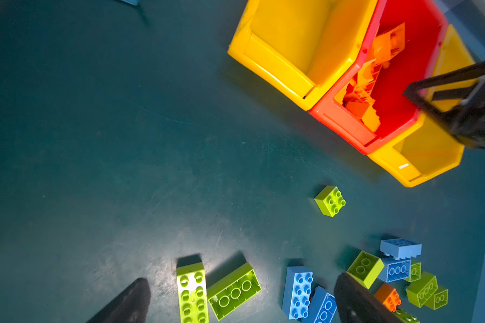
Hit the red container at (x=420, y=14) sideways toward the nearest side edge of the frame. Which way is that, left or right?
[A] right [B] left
A

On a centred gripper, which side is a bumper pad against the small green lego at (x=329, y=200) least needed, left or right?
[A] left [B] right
A

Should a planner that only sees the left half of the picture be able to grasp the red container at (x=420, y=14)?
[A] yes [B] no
B

